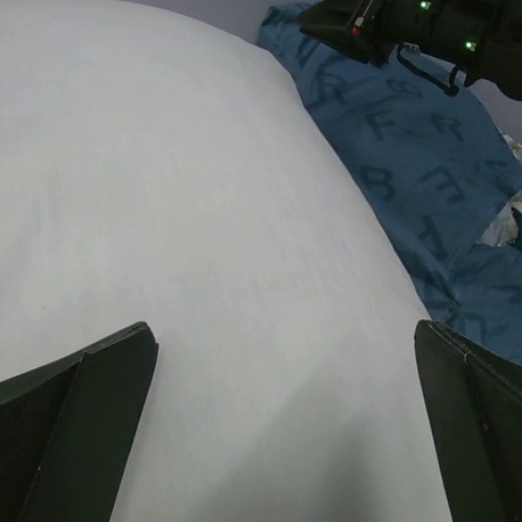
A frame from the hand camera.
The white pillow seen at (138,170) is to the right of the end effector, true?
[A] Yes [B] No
B
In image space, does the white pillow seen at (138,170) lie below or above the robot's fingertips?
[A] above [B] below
A
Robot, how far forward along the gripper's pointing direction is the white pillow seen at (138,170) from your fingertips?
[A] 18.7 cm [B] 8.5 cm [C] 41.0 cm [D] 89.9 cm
B
